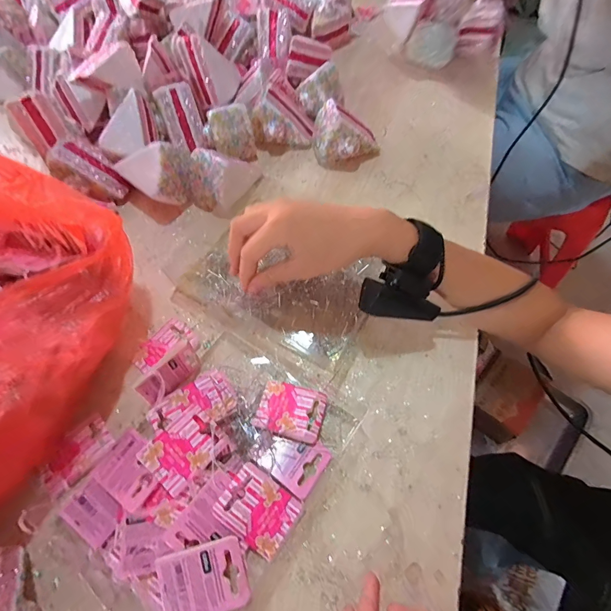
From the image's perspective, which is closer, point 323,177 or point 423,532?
point 423,532

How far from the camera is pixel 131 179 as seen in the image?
1.412 ft

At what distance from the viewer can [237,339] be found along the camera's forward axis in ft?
1.190

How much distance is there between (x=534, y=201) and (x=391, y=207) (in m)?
0.426

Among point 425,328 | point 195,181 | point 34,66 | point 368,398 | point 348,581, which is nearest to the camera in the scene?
point 348,581

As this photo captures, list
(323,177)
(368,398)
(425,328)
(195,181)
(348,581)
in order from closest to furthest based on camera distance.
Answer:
(348,581), (368,398), (425,328), (195,181), (323,177)

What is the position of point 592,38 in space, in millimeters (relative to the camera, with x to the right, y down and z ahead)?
(442, -411, 549)

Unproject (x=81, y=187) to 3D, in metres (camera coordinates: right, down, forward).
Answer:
(-0.274, -0.144, 0.436)

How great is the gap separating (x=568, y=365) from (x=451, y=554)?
7.34 inches

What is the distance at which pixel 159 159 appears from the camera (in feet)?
1.350

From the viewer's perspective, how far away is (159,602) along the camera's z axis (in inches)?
9.91

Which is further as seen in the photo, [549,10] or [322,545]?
[549,10]

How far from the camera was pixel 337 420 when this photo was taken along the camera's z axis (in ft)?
1.050

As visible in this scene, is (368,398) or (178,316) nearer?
(368,398)

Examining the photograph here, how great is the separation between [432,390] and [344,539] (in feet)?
0.477

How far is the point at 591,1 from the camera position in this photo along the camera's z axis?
51.8 cm

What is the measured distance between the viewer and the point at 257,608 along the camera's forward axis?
0.254m

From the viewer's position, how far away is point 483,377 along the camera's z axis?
0.934m

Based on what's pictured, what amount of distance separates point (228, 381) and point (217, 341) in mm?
50

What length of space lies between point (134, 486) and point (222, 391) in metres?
0.096

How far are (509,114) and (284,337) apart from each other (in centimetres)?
66.4

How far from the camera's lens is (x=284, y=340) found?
1.178 ft

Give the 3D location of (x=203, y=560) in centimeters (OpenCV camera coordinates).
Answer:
(-7.2, 18.1, 25.3)
